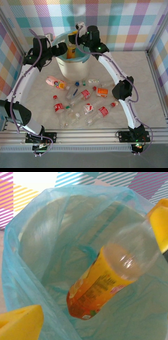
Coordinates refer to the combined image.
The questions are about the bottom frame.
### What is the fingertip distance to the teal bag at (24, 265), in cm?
about 7.4 centimeters

